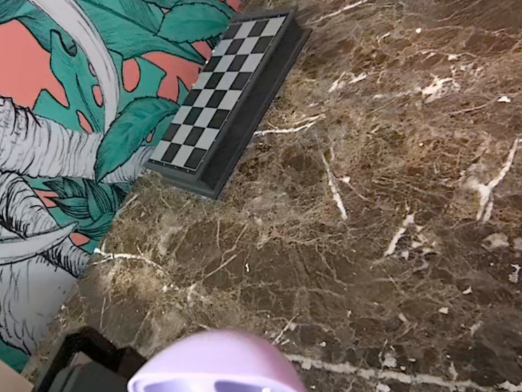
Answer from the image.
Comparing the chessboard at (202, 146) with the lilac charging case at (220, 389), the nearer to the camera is the lilac charging case.
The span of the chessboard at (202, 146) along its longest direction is 25 cm.
